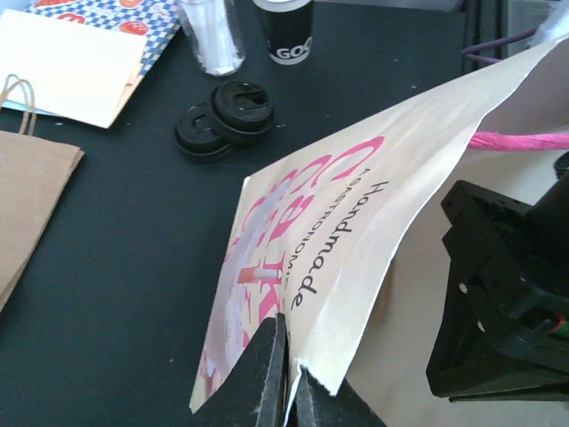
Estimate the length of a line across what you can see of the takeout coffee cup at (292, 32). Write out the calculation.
Physical size ≈ 6.6 cm
Edge pixels: (263, 32), (311, 32)
Apparent size = 311 - 263 = 48 px
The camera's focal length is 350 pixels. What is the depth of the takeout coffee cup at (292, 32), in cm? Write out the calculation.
Depth = focal length × physical size / apparent size = 350 × 6.6 / 48 = 48.1 cm
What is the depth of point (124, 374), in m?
0.361
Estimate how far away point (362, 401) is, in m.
0.054
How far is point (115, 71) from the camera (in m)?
0.498
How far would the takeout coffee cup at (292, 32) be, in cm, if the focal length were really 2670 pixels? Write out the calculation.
Depth = focal length × physical size / apparent size = 2670 × 6.6 / 48 = 367.1 cm
